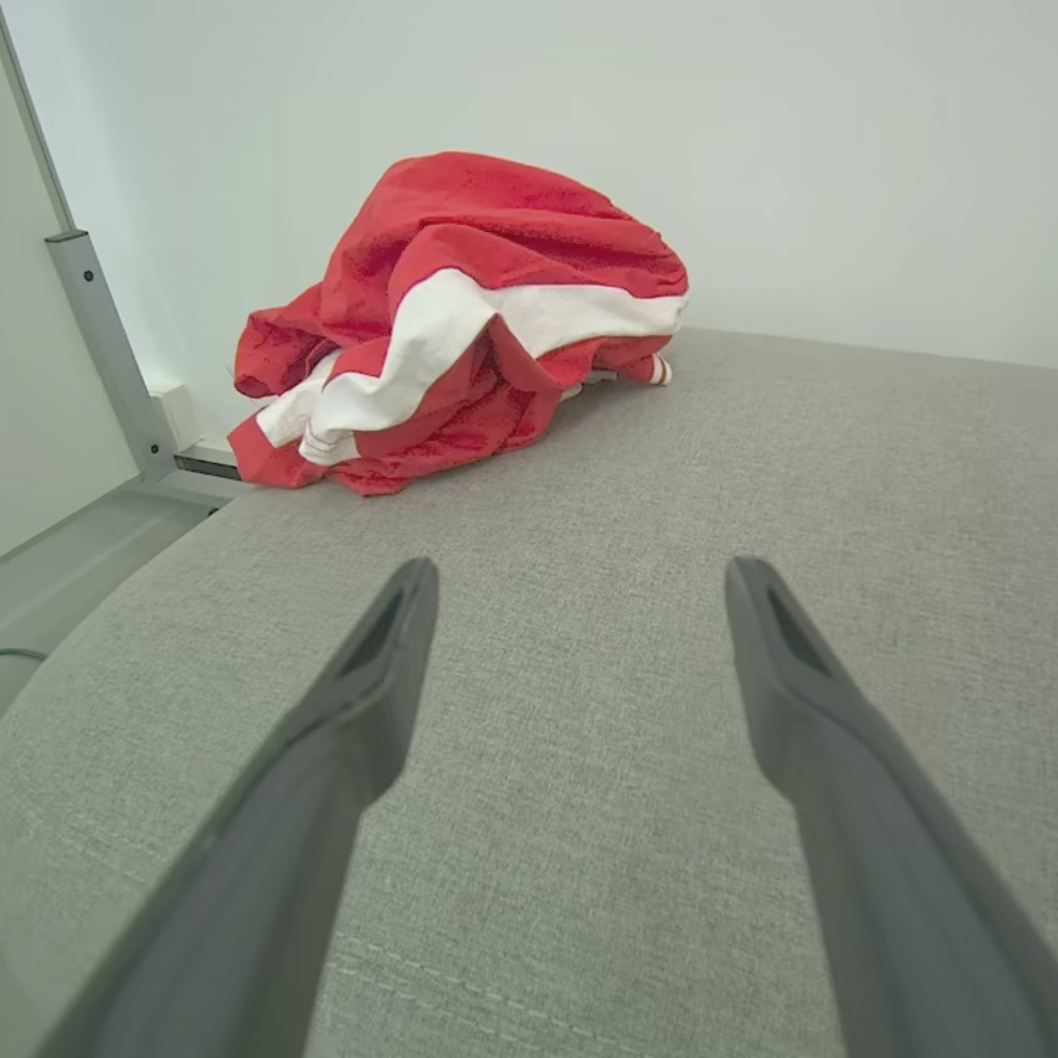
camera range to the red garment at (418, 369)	30.7 centimeters
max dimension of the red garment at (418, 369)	25.3 centimeters
